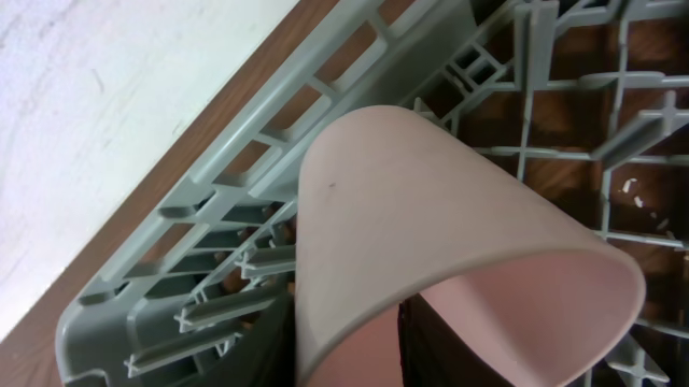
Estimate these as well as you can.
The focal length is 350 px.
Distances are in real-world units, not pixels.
Input: Next, the distance between point (266, 67) and point (195, 298).
Output: Best guess: 199 mm.
Input: Depth of point (299, 142) from the viewer?
Output: Close to 192 mm.
Input: Can you measure point (299, 142) to point (602, 224)?
Output: About 161 mm.
Input: Tell me the distance between the camera and point (184, 191).
Output: Close to 185 mm.
